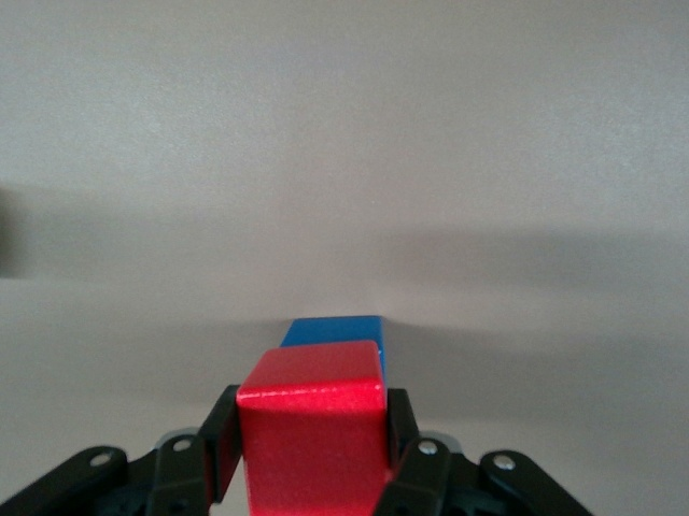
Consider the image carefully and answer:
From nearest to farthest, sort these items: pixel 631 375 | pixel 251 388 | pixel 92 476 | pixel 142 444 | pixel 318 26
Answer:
pixel 92 476 < pixel 251 388 < pixel 318 26 < pixel 631 375 < pixel 142 444

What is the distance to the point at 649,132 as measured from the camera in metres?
0.208

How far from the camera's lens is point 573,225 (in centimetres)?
21.9

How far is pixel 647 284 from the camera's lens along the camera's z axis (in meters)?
0.222

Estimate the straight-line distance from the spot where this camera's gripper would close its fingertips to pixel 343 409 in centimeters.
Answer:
2.8

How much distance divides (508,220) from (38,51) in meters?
0.264

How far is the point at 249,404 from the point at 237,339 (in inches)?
4.13

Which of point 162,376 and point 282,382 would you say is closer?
point 282,382

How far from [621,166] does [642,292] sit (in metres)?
0.069

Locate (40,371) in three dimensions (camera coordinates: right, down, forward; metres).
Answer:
(-0.187, 0.068, 0.251)

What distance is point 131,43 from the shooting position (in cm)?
21.5

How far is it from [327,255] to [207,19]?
0.446 feet

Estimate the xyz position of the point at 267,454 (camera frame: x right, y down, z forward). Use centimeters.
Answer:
(-2.7, 6.7, 14.2)

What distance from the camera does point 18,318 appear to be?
0.807 ft

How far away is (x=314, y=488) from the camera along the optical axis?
14.4 centimetres

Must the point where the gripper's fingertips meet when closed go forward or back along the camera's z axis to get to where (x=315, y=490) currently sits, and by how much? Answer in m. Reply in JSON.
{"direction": "back", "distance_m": 0.020}

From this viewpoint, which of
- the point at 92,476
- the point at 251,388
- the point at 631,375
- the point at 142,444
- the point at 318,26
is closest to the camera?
the point at 92,476

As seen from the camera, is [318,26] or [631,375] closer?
[318,26]

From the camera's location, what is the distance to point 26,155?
0.228 metres

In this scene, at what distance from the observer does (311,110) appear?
0.708 ft

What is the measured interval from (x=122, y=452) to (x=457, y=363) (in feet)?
0.575

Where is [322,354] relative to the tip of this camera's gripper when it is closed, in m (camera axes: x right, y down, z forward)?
(0.001, -0.021, 0.006)

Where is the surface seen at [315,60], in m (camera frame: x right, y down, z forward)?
(-0.016, -0.102, 0.211)

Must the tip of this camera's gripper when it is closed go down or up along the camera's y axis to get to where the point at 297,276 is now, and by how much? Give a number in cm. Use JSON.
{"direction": "up", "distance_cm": 5.0}

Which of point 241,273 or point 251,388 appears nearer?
point 251,388

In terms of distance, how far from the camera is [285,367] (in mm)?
158

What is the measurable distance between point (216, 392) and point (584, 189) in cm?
23.4
